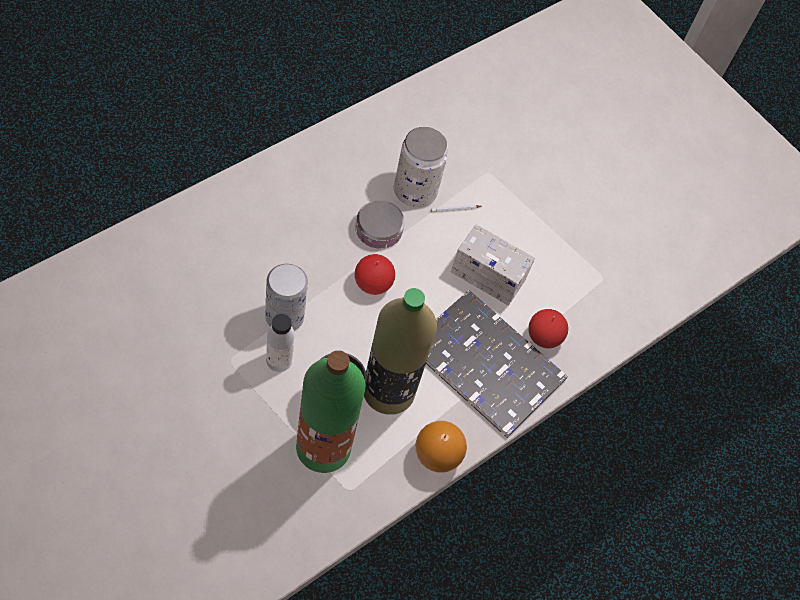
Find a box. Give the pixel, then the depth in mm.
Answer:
(492, 264), 1869 mm

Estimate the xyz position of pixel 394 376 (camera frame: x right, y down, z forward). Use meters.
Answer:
(-0.008, 0.116, 1.669)

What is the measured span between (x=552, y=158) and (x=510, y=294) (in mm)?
346

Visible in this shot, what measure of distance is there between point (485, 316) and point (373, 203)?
285 mm

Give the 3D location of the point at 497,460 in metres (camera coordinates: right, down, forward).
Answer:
(0.232, 0.383, 2.622)

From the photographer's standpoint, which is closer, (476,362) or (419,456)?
(419,456)

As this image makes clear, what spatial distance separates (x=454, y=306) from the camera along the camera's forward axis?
1893 mm

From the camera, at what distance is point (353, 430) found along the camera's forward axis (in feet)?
5.35

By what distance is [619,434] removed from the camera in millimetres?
2696

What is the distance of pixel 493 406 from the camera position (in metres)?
1.81

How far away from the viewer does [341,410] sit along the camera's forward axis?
5.013 feet

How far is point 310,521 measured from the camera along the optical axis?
168.9 centimetres

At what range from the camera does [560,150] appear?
2108mm

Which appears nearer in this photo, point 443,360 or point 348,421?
point 348,421

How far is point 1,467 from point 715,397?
1.79 meters

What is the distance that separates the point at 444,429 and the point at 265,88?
165.3 cm

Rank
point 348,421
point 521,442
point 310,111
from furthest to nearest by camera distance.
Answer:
point 310,111 > point 521,442 > point 348,421

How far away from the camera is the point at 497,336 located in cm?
187.4
